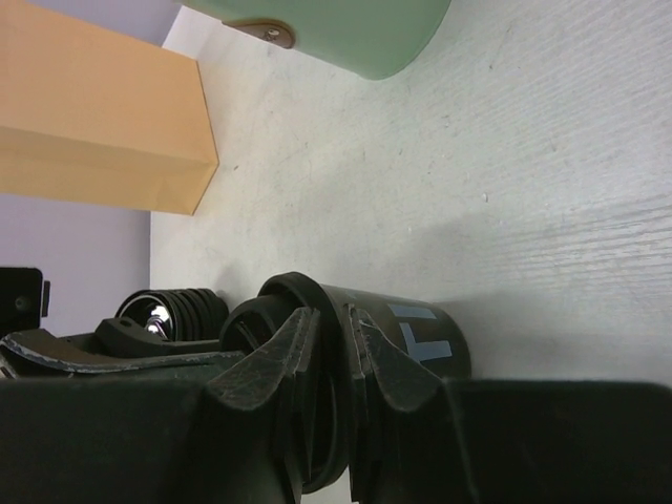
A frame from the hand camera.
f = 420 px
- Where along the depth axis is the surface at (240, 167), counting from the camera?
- 46.3 centimetres
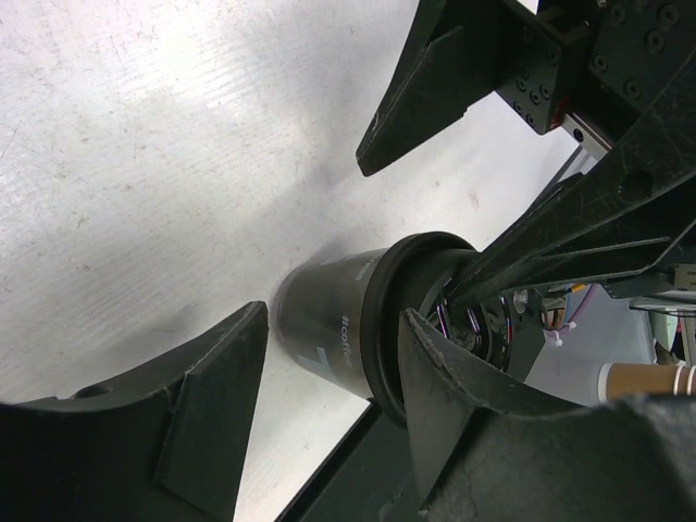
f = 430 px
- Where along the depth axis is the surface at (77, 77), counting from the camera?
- 17.8 centimetres
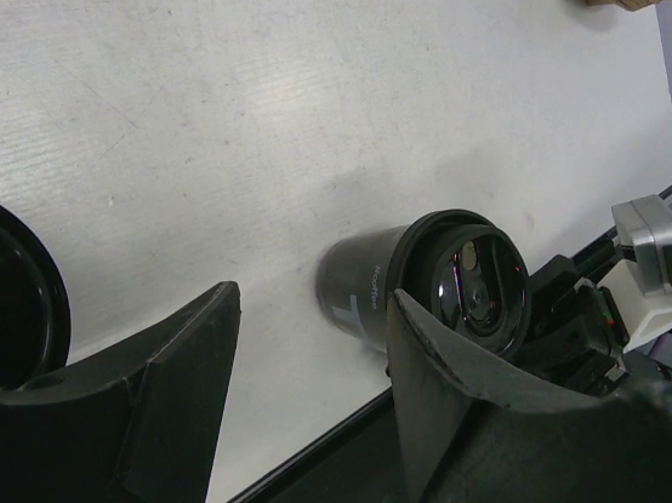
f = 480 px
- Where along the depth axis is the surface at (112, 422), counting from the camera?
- 6.6 centimetres
